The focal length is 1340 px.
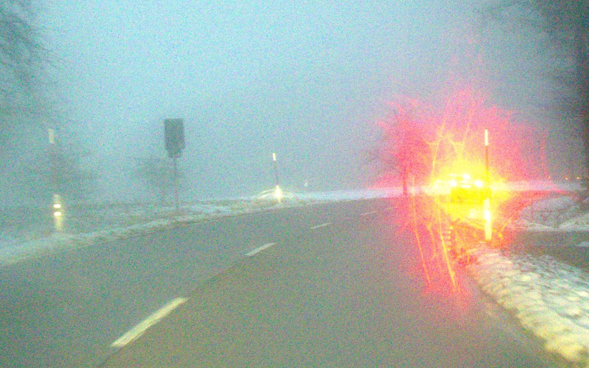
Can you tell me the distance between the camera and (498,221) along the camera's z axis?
25949mm

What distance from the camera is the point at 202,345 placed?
38.4 feet

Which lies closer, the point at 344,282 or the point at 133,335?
the point at 133,335

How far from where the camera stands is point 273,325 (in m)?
13.4

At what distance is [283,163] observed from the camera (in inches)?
2165

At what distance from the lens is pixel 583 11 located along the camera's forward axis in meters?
39.4

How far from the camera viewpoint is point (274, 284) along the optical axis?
1801cm

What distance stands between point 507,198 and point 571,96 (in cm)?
1770

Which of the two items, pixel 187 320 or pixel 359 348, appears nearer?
pixel 359 348

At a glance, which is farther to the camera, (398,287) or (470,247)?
(470,247)

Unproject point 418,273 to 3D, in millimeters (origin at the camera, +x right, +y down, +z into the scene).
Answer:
(1855, 1344, 20102)

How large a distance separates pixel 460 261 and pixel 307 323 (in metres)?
10.3

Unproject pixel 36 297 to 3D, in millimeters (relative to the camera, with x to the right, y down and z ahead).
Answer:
(-3102, 1362, 16186)

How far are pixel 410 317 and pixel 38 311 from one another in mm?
3935

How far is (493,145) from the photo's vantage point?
25901 millimetres

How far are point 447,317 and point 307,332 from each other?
86.9 inches

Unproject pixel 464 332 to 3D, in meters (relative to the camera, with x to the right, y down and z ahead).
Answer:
(1.62, 1.40, 12.69)

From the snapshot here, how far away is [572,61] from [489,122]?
16.3 metres

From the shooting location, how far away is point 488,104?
26074 mm

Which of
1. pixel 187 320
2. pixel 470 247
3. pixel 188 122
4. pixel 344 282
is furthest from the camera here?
pixel 188 122

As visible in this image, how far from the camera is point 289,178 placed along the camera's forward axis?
55104mm

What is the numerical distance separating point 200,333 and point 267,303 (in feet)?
9.62

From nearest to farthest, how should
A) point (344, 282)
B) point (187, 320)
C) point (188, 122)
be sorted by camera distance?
point (187, 320)
point (344, 282)
point (188, 122)
